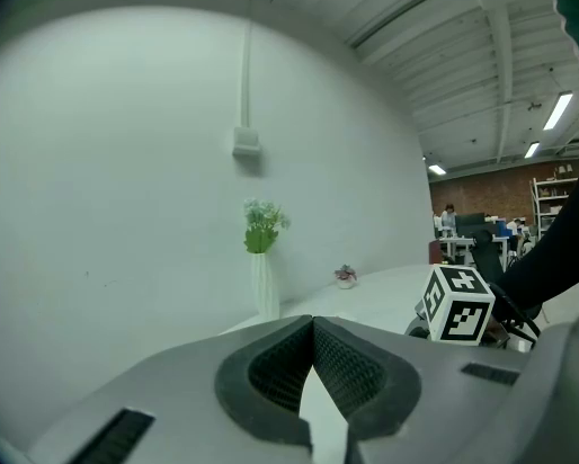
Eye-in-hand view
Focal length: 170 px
Prompt: which is nearer, the point at (x=382, y=271) or the point at (x=229, y=136)
Response: Of the two, the point at (x=382, y=271) and the point at (x=229, y=136), the one nearest the camera is the point at (x=229, y=136).

Prompt: The point at (x=229, y=136) to the point at (x=451, y=167), how far?
Response: A straight line from the point at (x=229, y=136) to the point at (x=451, y=167) would be 616.1 cm long.

Prompt: Give me the range from the camera to the point at (x=162, y=232).
Response: The estimated depth of the point at (x=162, y=232) from the camera is 43.6 cm.

Prompt: the depth at the point at (x=339, y=300)?
Response: The point at (x=339, y=300) appears at a camera distance of 55.2 cm.

Prompt: how far apart the point at (x=162, y=232) and the point at (x=339, y=300)
Response: A string stretched from the point at (x=162, y=232) to the point at (x=339, y=300) would measure 59.6 cm.

Prompt: Estimate the distance between the camera and the point at (x=377, y=183).
Response: The estimated depth of the point at (x=377, y=183) from the camera is 93.9 cm.

Prompt: What's the camera depth reading for the point at (x=187, y=94)?
Response: Relative to the camera, the point at (x=187, y=94) sits at a depth of 45.9 cm.

Prompt: Depth of the point at (x=451, y=167) from the viewer?
Response: The distance between the lens and the point at (x=451, y=167) is 363.6 cm.

